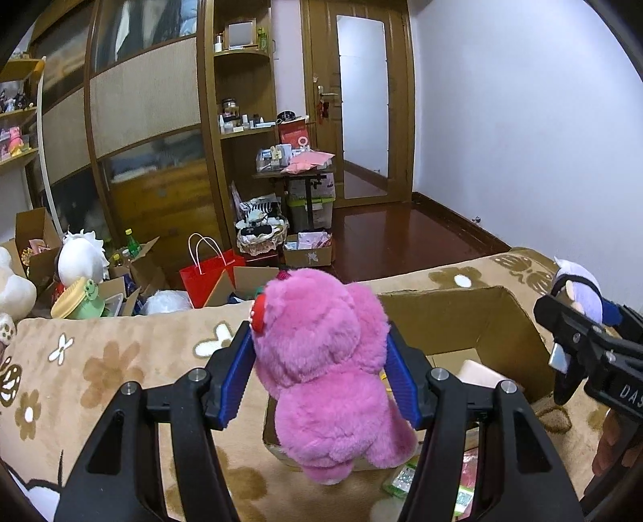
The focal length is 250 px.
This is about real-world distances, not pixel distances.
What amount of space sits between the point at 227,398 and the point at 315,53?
6.528 feet

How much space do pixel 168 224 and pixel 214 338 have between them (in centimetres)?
114.4

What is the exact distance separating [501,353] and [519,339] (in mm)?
38

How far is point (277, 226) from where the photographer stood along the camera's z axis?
1242 mm

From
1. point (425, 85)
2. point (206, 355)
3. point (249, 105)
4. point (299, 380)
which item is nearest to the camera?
point (299, 380)

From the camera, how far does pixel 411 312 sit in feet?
0.795

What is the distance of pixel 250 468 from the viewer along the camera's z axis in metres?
0.180

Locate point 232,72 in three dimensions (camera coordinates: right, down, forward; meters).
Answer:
(-0.470, -1.045, 1.007)

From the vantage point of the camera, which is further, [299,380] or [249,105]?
[249,105]

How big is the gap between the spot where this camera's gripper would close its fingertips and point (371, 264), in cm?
123.4

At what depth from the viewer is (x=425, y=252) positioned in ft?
4.690

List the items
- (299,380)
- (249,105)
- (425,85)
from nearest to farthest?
1. (299,380)
2. (249,105)
3. (425,85)

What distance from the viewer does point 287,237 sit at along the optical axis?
1.312 meters

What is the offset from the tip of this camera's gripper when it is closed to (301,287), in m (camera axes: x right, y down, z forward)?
(-0.006, -0.025, -0.032)

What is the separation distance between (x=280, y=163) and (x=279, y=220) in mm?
309

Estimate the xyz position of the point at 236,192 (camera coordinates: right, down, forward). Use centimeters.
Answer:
(-47.1, -40.5, 133.8)

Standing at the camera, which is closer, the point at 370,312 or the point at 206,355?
the point at 370,312

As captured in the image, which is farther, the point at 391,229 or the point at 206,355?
the point at 391,229

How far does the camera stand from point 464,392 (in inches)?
2.40

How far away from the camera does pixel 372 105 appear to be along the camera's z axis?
1.647 meters

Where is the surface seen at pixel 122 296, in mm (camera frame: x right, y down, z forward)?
(-683, 117, 663)

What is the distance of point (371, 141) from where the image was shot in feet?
5.941

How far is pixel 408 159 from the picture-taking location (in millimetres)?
1915

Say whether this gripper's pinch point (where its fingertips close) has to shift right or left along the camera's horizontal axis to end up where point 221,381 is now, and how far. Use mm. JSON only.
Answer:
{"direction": "left", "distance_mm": 32}

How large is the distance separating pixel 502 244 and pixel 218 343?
63.30 inches

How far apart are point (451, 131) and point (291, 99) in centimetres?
117.8

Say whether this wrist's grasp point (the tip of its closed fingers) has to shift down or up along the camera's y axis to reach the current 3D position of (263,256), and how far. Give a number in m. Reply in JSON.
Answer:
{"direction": "up", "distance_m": 0.063}
